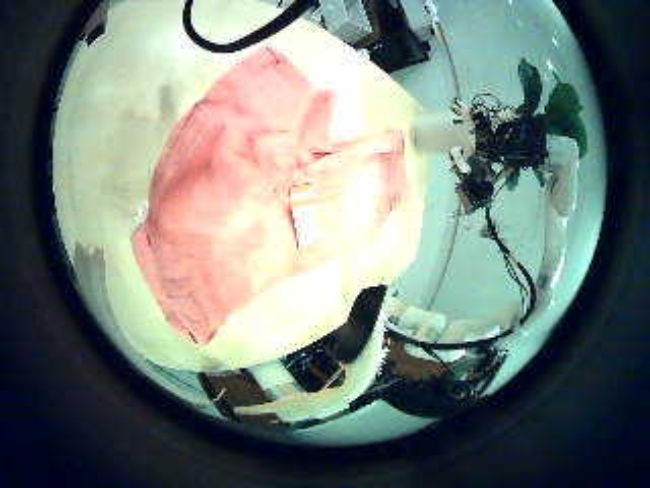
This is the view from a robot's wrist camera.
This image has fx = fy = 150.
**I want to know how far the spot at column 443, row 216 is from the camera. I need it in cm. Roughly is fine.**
93 centimeters

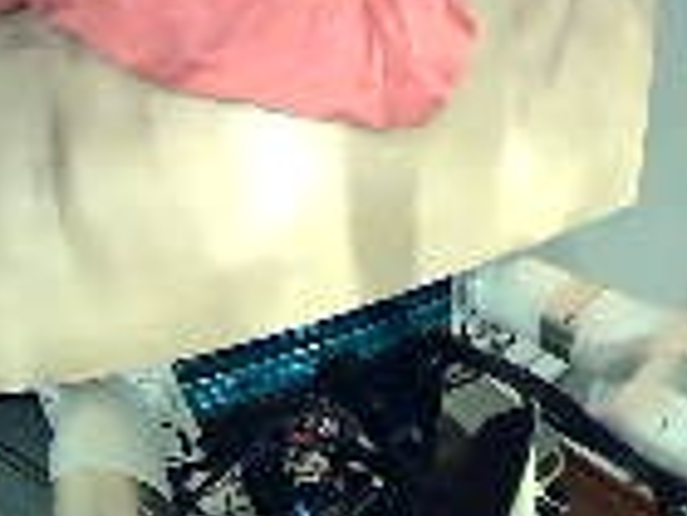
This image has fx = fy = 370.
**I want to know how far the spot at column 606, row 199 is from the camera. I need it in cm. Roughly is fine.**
49 centimeters

